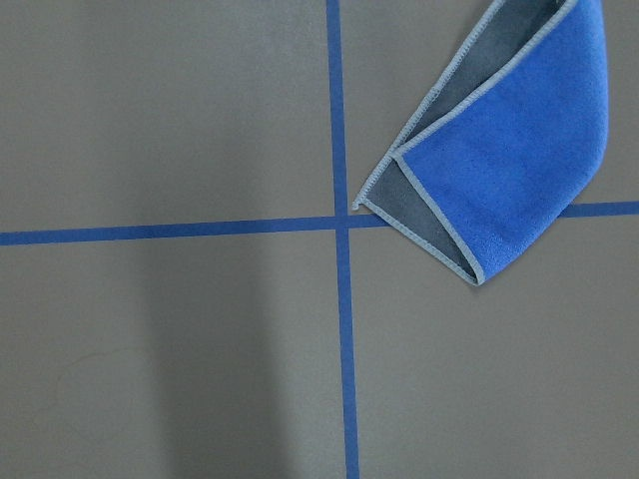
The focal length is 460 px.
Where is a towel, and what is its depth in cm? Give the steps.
Pixel: (500, 147)
Opposite edges: (440, 78), (587, 182)
Span in pixels = √((587 − 440)² + (182 − 78)²) = 180 px
Physical span ≈ 13.1 cm
Distance = focal length × physical span ÷ span in pixels = 460 × 13.1 ÷ 180 = 33.5 cm
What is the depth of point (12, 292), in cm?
36.0
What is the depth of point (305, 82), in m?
0.353
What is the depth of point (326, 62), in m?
0.352
